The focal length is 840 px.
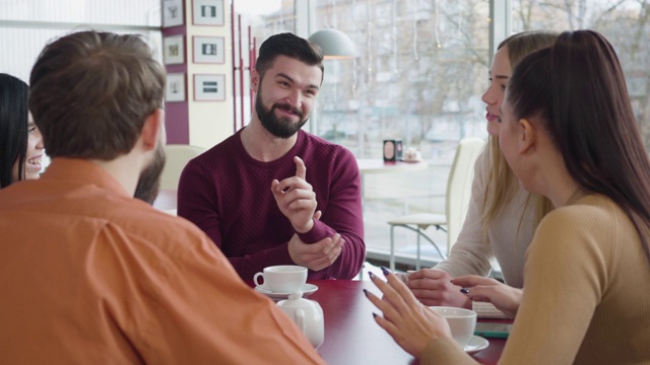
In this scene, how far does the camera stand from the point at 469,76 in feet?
18.9

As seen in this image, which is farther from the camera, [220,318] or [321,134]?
[321,134]

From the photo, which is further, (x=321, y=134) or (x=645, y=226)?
(x=321, y=134)

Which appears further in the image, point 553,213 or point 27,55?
point 27,55

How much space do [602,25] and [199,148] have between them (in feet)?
8.20

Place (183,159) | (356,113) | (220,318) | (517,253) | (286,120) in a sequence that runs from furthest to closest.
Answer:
(356,113) → (183,159) → (286,120) → (517,253) → (220,318)

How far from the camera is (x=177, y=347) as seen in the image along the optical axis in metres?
1.01

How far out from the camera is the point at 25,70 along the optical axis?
7.13m

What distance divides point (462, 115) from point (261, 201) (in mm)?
3569

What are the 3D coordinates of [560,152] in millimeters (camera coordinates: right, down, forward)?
(382, -49, 1365)

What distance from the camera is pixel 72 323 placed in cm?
101

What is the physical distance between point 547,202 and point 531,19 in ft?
11.5

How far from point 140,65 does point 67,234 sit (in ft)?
0.87

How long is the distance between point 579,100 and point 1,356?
916 millimetres

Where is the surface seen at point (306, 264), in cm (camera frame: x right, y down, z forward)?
(-5, 23, 234)

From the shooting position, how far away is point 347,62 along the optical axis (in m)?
6.82

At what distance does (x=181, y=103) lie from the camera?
7488mm

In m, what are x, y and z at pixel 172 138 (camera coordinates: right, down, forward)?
(-1.39, -0.40, 7.62)

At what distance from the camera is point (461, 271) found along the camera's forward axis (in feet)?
7.62

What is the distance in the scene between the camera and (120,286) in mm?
1009

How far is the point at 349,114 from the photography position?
22.4 feet

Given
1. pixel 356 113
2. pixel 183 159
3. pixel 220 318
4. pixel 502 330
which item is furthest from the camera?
pixel 356 113

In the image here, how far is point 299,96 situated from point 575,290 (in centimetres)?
163
